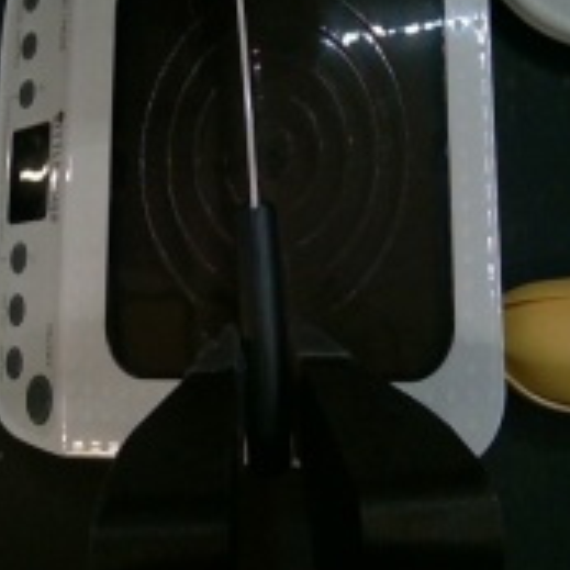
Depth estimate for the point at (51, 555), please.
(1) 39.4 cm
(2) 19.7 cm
(2) 19.7 cm
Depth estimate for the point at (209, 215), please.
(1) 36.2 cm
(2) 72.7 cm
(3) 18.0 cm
(3) 18.0 cm
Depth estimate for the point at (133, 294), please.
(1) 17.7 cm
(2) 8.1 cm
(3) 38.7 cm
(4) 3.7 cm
(1) 17.7 cm
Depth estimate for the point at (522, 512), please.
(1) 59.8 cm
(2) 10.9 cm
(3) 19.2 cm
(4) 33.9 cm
(3) 19.2 cm
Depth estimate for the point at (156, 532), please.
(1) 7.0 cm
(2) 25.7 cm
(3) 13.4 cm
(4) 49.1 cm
(1) 7.0 cm
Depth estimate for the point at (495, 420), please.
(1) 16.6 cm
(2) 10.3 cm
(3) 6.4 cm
(1) 16.6 cm
